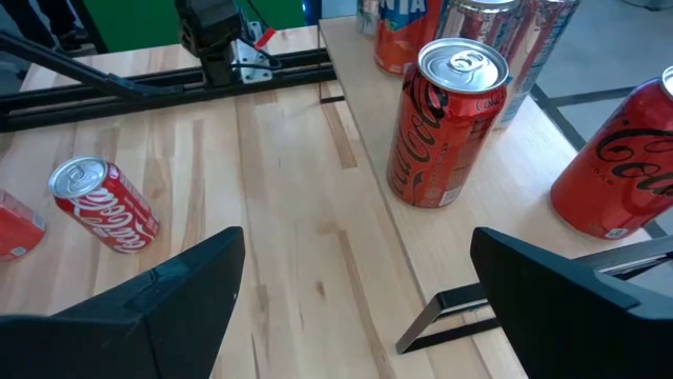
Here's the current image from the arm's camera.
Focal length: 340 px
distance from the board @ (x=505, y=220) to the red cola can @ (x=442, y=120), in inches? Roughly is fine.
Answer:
roughly 5 inches
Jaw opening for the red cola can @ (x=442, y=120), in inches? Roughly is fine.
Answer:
roughly 2 inches
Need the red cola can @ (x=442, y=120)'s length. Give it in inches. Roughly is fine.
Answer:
roughly 5 inches
